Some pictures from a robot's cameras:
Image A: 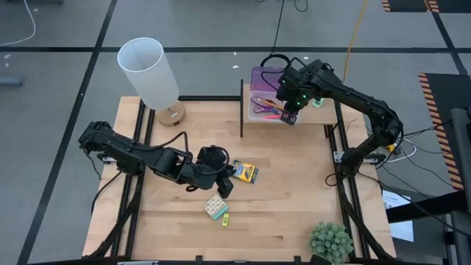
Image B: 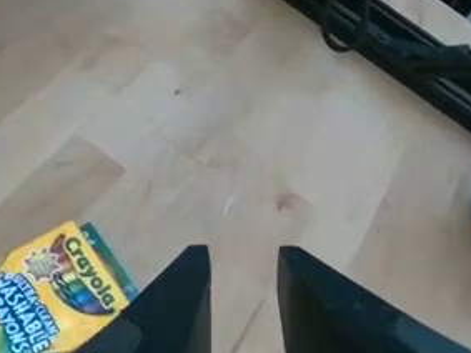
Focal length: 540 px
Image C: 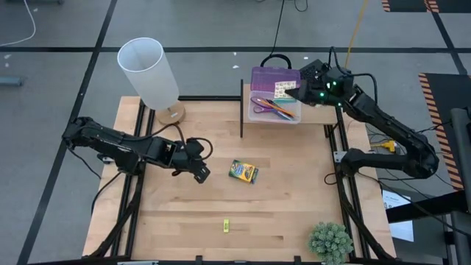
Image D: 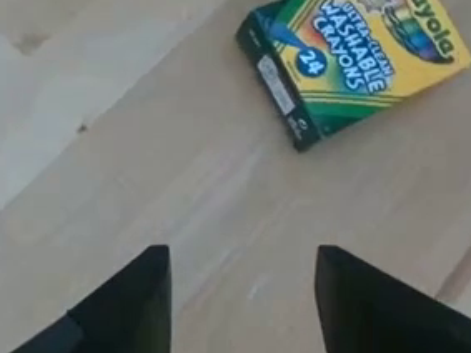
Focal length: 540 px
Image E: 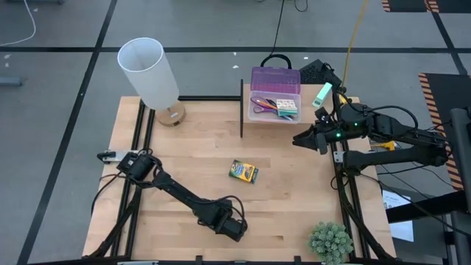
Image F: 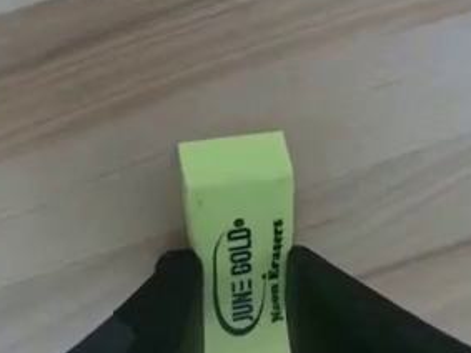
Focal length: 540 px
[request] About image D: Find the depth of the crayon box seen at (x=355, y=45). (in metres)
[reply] 0.270
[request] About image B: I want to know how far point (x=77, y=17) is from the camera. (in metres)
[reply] 0.464
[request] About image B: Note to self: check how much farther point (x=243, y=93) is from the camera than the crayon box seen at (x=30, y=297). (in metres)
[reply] 0.180
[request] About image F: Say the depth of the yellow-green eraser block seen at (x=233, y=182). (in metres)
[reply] 0.096
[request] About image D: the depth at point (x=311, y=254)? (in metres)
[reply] 0.276
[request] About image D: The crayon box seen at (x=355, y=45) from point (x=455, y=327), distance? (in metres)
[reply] 0.216
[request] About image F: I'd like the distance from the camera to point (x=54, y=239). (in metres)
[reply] 0.094
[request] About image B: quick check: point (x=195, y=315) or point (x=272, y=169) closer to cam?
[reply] point (x=195, y=315)
